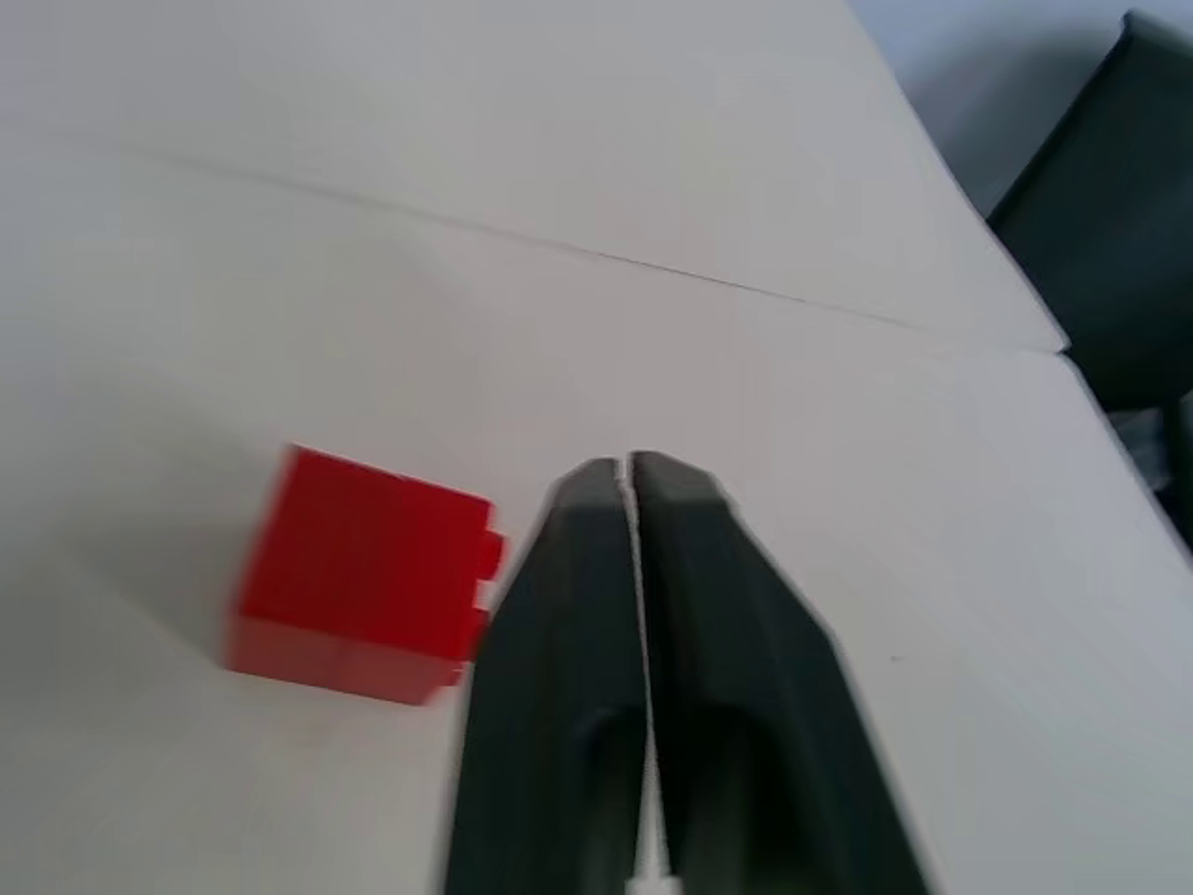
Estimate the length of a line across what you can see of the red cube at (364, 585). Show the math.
Actual size ~ 4.2 cm
Edges: (336, 689), (395, 475)
Size in the image = sqrt((395 - 336)**2 + (689 - 475)**2) = 222 px
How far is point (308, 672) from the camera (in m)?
0.135
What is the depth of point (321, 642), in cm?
12.0
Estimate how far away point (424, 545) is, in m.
0.129
